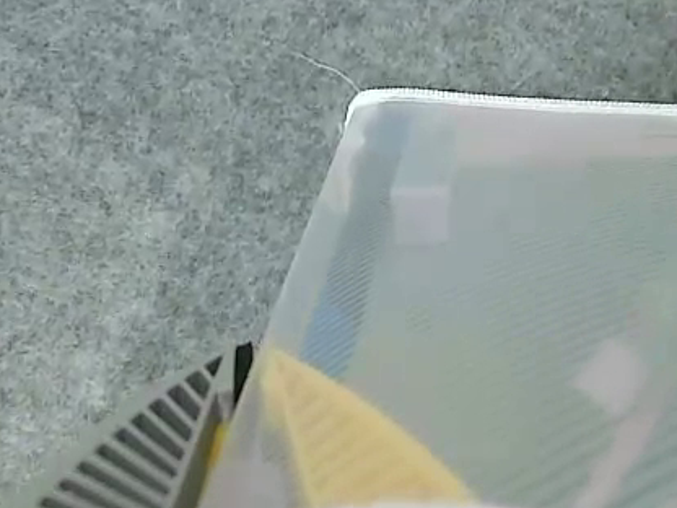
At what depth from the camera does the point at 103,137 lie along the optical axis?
0.24 meters

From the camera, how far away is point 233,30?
235 millimetres

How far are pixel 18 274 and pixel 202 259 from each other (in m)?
0.06

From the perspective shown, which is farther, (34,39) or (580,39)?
(580,39)

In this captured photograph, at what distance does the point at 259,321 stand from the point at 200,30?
0.10 metres

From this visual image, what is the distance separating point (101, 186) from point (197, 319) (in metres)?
0.06

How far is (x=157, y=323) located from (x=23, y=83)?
0.09 metres

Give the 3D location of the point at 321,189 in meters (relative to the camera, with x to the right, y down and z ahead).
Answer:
(-0.006, -0.021, 0.246)

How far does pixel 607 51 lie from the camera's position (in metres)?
0.25

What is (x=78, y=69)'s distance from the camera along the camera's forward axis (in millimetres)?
231

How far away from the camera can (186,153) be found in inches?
9.45

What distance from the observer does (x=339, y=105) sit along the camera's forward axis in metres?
0.24

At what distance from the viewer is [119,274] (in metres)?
0.24

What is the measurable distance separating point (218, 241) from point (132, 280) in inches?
1.26

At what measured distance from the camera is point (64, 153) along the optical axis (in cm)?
23.6

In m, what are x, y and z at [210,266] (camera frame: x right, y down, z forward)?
(-0.043, 0.004, 0.247)

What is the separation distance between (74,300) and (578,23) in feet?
0.62

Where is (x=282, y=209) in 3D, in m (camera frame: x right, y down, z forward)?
(-0.019, -0.015, 0.247)

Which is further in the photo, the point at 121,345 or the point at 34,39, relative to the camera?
the point at 121,345

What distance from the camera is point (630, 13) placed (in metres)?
0.25
